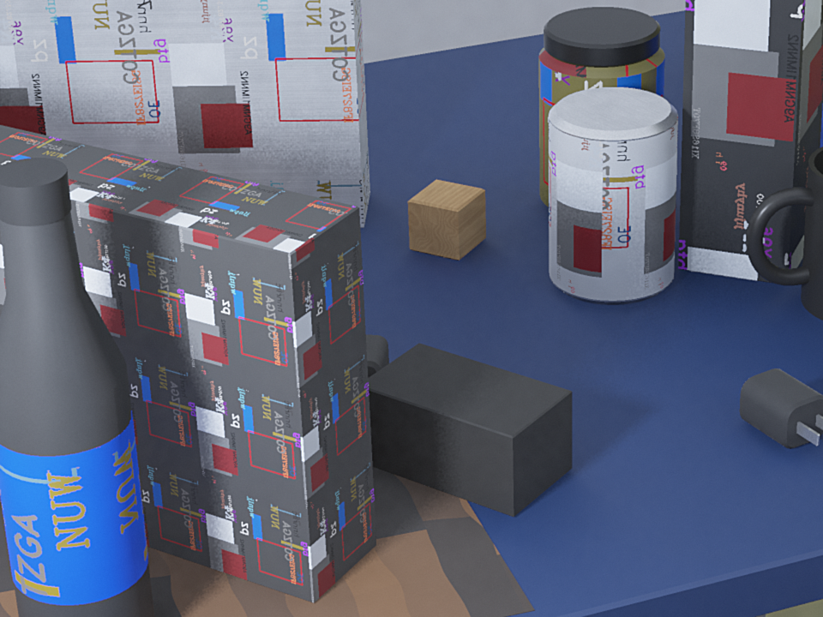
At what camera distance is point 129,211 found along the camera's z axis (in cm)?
93.3

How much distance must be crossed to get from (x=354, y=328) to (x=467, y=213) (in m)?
0.34

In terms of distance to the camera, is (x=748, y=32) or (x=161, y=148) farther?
(x=161, y=148)

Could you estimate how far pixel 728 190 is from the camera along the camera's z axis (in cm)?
123.0

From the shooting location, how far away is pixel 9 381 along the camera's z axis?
2.848ft

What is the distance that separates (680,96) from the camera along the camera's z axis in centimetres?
151.2

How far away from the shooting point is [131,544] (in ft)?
3.00

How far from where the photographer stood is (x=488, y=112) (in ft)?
4.91

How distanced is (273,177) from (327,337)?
1.324ft

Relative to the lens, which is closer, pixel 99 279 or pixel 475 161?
pixel 99 279

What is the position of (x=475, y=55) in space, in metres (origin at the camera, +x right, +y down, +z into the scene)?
(0.049, -0.193, 1.600)

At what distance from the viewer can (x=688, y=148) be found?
48.33 inches

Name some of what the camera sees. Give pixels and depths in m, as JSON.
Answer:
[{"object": "plug", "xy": [783, 408], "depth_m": 1.069}, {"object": "mug", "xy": [813, 237], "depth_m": 1.190}]

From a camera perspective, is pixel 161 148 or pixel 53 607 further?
pixel 161 148

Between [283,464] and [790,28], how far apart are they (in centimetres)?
41.7

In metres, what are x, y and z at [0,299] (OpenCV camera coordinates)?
(-0.195, -0.004, 1.000)

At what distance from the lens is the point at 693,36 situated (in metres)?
1.20

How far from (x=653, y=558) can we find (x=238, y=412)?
212 millimetres
